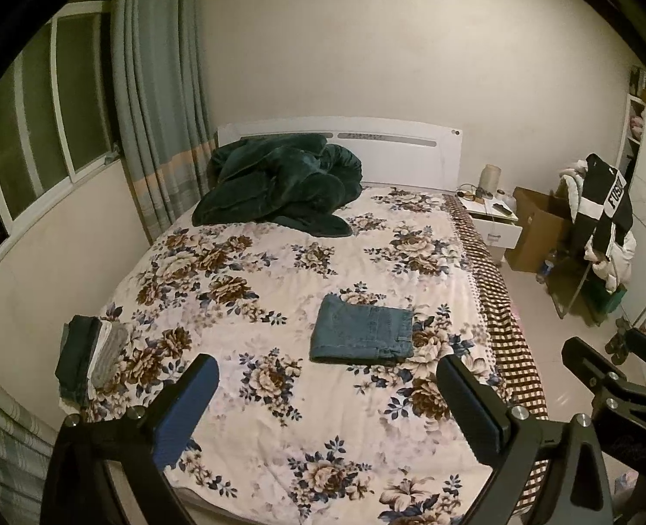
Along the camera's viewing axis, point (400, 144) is 1663 mm out.
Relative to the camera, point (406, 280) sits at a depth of 1003 mm.
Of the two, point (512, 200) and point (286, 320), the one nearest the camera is point (286, 320).
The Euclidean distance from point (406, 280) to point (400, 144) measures 1126 mm.
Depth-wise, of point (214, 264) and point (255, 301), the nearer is point (255, 301).
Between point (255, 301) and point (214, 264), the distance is 310 mm.
